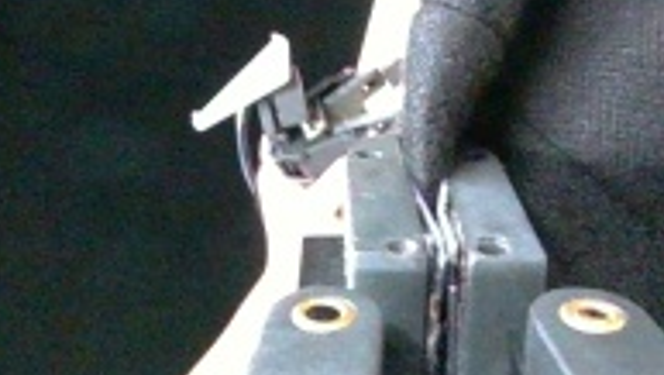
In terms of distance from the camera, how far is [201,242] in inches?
56.23

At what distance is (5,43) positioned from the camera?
3.991 feet

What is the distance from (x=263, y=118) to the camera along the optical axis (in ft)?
1.700

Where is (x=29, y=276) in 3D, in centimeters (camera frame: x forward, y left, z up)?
(133.9, 53.2, -15.6)

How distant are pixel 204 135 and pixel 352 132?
879 mm

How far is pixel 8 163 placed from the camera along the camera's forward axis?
1.271 meters

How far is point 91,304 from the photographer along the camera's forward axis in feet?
4.574

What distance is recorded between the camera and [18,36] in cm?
122.0

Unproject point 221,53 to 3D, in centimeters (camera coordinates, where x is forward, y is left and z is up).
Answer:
(134.2, 19.7, 24.3)

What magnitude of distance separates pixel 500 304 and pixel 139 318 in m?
1.421

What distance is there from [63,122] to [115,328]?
0.404 m

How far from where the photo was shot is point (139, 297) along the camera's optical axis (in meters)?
1.420

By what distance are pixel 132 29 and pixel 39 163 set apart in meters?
0.279

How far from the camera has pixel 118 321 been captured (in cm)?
142.0

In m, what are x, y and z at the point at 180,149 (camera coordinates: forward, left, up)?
(1.364, 0.273, 0.070)

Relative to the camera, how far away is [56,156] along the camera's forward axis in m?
1.296
